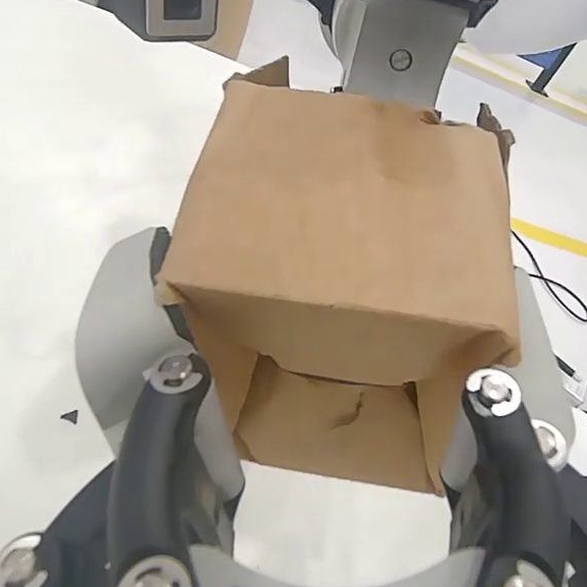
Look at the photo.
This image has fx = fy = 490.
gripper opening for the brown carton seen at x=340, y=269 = 7.8 centimetres
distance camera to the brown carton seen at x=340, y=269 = 10.7 centimetres
